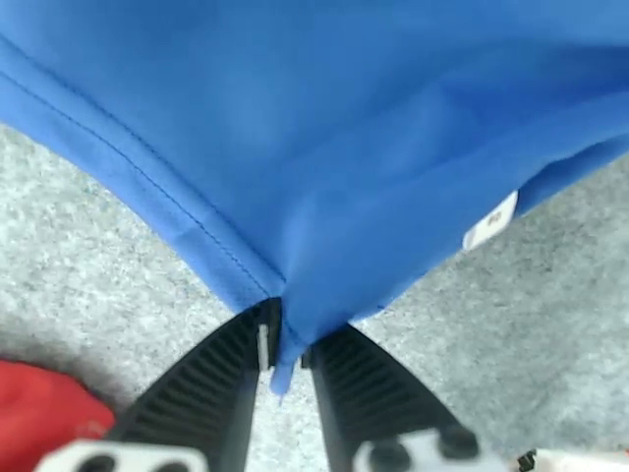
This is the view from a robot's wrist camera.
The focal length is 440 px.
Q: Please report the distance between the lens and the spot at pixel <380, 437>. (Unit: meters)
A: Somewhere near 0.082 m.
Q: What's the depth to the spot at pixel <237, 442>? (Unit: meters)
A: 0.089 m or so.
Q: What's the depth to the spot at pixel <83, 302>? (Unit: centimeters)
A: About 16.3 cm from the camera.
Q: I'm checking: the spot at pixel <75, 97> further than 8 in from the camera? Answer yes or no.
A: no
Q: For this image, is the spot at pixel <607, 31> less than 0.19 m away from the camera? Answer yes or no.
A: yes
